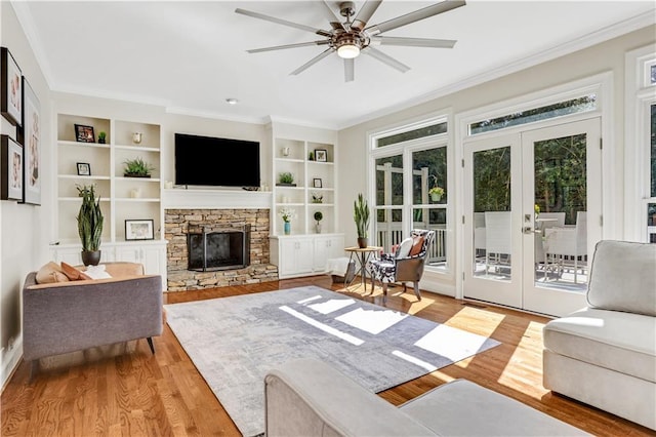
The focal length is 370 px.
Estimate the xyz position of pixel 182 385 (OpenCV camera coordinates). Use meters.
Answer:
(-0.97, 1.11, 2.46)

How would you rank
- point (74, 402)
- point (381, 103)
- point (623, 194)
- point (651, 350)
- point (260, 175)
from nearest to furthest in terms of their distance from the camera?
1. point (651, 350)
2. point (74, 402)
3. point (623, 194)
4. point (381, 103)
5. point (260, 175)

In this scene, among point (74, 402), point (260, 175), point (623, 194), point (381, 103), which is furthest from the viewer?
point (260, 175)

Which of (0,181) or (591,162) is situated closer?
(0,181)

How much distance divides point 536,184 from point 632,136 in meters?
0.95

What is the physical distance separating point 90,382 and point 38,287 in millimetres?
730

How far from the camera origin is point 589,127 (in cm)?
354

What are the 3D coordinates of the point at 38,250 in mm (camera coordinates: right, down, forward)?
(-3047, 340, 3875)

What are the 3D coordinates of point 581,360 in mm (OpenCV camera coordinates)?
(1451, 812, 2105)

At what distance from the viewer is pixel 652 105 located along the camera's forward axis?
10.3ft

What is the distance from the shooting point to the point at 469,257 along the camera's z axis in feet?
15.5

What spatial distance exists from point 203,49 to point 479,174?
3457mm

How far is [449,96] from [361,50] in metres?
2.06

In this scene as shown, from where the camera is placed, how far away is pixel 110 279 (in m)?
2.76

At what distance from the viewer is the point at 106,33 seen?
3352 mm

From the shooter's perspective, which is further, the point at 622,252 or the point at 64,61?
the point at 64,61

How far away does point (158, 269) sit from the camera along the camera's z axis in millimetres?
5324

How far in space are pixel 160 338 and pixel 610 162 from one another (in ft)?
14.6

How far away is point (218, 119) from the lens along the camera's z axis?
6.25m

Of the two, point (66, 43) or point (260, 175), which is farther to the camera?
point (260, 175)

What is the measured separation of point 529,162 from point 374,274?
2248 millimetres

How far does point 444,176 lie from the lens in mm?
5094

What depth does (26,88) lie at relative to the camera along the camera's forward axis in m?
3.11
